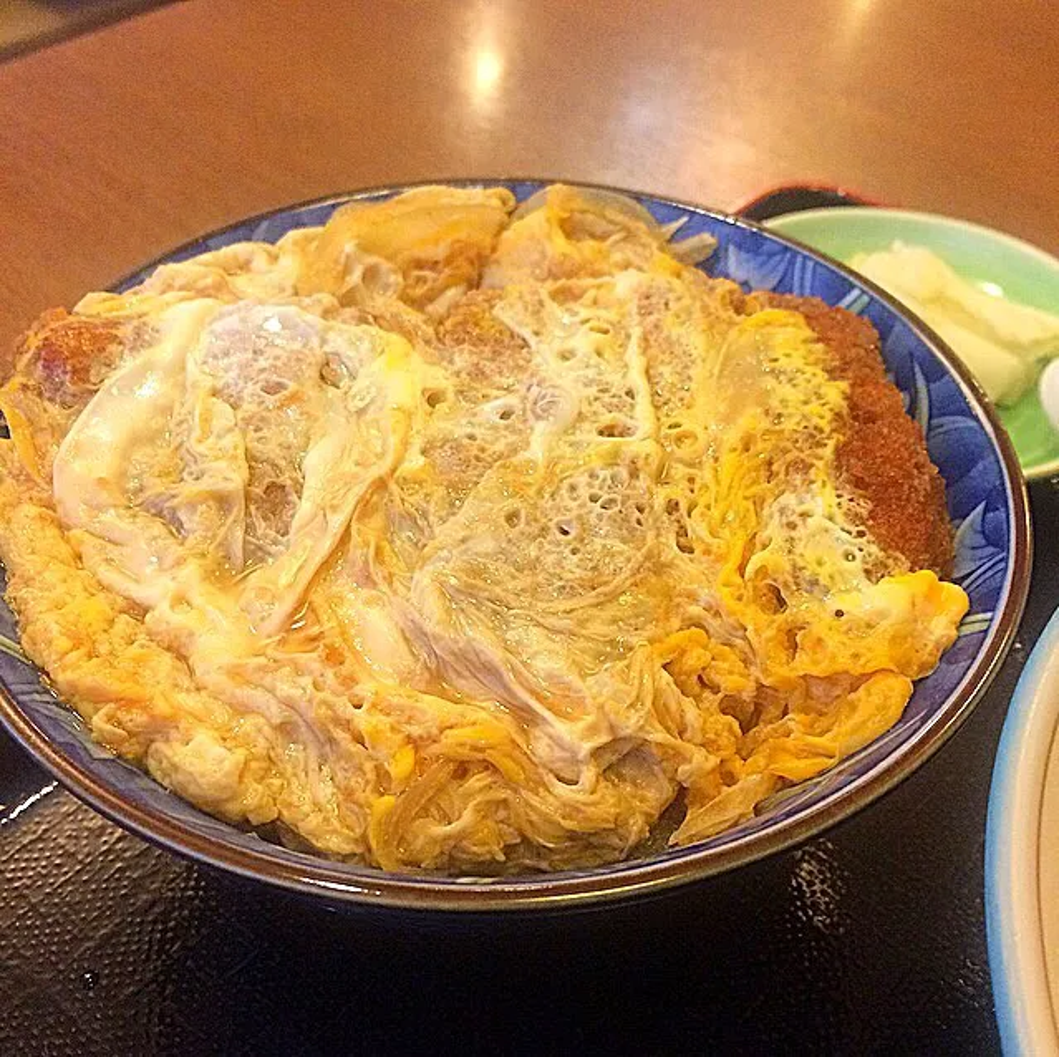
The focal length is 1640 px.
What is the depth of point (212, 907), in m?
0.281
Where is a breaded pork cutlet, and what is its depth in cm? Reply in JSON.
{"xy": [879, 439], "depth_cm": 29.1}
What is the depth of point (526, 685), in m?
0.259
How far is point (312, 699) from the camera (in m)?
0.254
